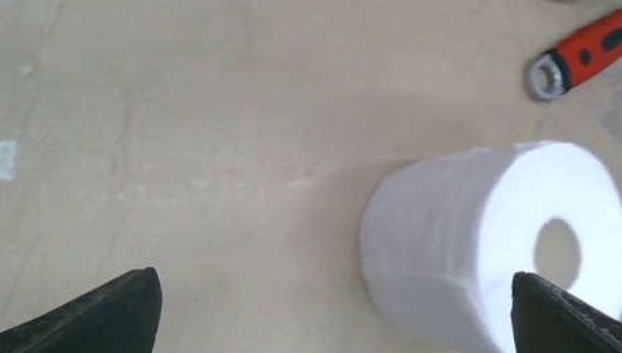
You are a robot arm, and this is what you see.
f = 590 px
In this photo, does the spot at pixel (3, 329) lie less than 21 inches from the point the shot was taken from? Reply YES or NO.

YES

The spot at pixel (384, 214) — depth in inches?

About 12.9 inches

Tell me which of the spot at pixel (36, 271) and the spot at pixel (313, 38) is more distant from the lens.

The spot at pixel (313, 38)

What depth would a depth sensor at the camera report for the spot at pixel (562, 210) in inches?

About 10.9 inches

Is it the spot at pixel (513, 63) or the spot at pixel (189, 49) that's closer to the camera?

The spot at pixel (189, 49)

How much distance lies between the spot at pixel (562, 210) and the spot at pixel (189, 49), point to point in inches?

About 8.0 inches

